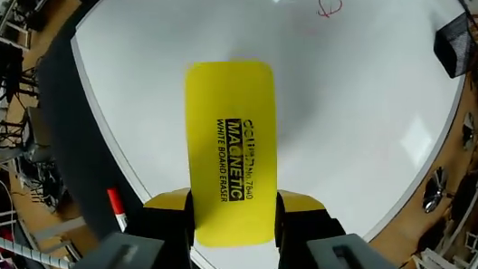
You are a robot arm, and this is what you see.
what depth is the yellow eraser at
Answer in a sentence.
The scene depth at the yellow eraser is 93 mm.

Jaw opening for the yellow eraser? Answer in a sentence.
To fit around the yellow eraser, the fingers should spread 44 mm.

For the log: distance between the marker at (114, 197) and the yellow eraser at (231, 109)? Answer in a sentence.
Measured in 3D, the distance from the marker at (114, 197) to the yellow eraser at (231, 109) is 231 mm.

